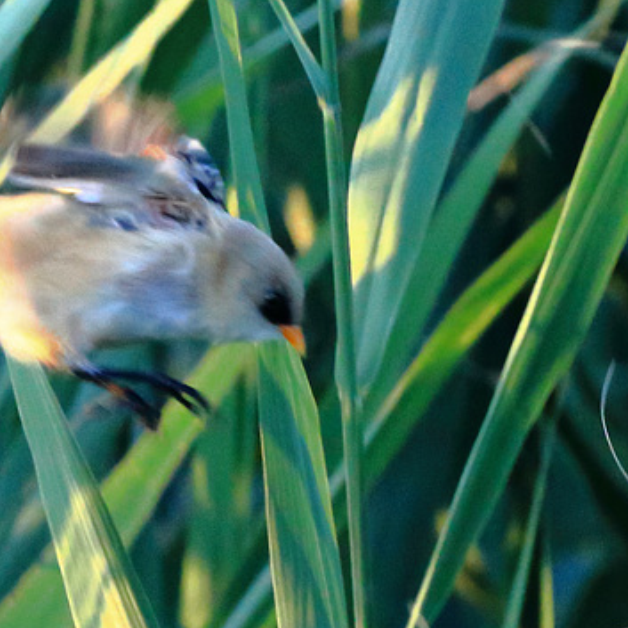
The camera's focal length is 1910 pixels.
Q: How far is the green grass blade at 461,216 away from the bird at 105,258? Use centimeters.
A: 11.6cm
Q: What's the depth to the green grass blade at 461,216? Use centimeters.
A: 50.9cm
